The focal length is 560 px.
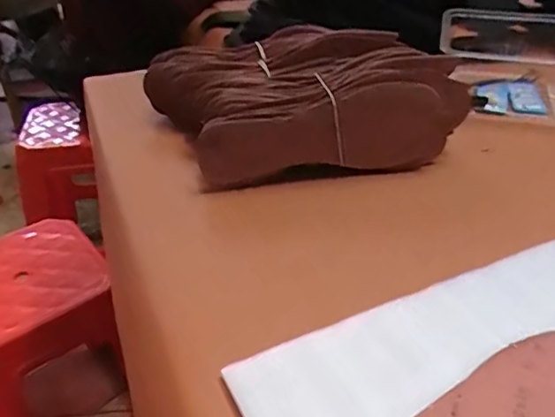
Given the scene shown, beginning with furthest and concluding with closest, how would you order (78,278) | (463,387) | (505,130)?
(78,278) > (505,130) > (463,387)

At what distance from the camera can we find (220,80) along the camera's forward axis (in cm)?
66.7

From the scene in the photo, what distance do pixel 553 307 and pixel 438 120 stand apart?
0.812 feet

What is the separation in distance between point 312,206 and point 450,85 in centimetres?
19.6

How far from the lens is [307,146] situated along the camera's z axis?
599mm

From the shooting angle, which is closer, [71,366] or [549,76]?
[549,76]

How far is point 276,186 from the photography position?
59.7 cm

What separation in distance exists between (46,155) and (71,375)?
2.515 feet

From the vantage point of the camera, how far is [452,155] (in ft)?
2.150

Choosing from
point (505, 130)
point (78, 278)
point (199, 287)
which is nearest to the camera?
point (199, 287)

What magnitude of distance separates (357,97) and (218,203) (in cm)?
18.0

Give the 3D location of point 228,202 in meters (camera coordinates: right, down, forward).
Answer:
(-0.051, -0.006, 0.583)

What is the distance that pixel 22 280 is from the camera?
1.086 metres

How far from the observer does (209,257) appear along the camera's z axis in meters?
0.569

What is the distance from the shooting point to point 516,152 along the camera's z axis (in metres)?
0.665

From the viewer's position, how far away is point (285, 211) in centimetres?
58.3

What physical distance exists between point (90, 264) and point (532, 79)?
2.742ft

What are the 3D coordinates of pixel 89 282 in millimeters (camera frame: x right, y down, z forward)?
(-348, 137, 1032)

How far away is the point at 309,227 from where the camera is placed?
58.0 cm

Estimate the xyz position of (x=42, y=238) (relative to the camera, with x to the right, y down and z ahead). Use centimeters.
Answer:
(-50.1, 6.5, 119.1)

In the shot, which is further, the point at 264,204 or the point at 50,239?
the point at 50,239

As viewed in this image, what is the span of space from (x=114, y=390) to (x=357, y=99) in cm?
105.8

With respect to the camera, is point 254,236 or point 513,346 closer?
point 513,346
